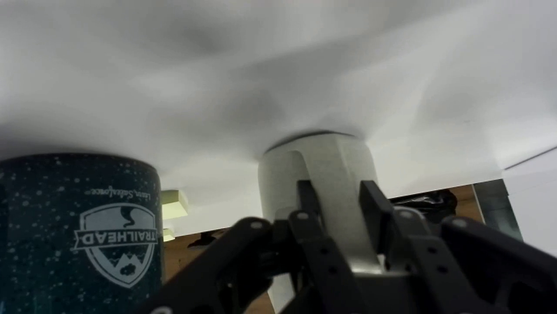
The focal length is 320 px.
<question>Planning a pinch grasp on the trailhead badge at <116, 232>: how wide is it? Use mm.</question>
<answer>40</answer>
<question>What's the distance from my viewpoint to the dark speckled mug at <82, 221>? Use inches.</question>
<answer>6.1</answer>
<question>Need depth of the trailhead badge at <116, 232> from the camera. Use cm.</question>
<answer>16.3</answer>
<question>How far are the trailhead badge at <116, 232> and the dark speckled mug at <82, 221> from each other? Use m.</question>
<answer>0.017</answer>
